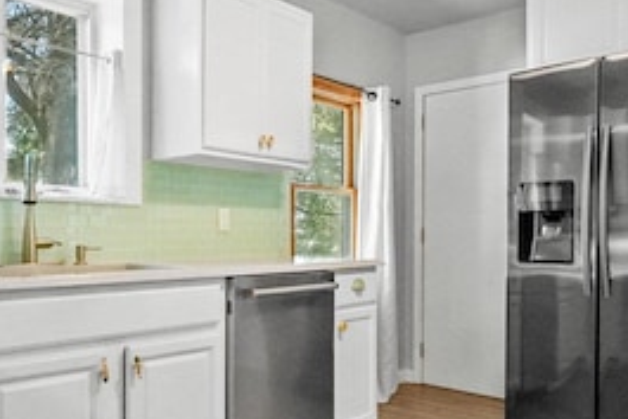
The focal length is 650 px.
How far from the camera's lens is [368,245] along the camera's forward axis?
14.6 ft

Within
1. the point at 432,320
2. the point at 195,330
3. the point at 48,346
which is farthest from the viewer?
the point at 432,320

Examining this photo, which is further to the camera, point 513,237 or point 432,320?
point 432,320

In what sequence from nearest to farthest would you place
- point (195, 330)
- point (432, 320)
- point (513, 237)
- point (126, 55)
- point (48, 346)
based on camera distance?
point (48, 346), point (195, 330), point (126, 55), point (513, 237), point (432, 320)

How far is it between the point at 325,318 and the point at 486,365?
1.99m

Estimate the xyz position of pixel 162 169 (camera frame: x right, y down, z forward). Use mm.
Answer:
(-744, -191, 3061)

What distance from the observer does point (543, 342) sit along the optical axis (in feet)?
11.0

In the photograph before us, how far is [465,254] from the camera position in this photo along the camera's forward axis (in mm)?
4664

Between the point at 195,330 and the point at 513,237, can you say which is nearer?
the point at 195,330

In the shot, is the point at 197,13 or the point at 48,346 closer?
the point at 48,346

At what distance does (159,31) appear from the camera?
9.82 ft

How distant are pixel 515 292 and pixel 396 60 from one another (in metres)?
2.26

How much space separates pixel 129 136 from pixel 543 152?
6.60 ft

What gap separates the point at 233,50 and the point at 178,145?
1.71ft

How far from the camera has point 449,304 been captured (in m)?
4.74

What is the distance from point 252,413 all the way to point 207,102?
1.35m

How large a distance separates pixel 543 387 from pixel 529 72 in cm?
156

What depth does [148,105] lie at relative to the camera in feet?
9.84

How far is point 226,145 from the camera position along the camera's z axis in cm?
298

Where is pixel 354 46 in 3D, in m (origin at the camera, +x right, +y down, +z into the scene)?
(0.23, -1.10, 4.55)

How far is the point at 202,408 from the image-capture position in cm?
238

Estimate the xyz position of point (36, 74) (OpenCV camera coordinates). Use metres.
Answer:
(-1.18, -0.57, 2.64)

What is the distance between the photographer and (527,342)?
340cm
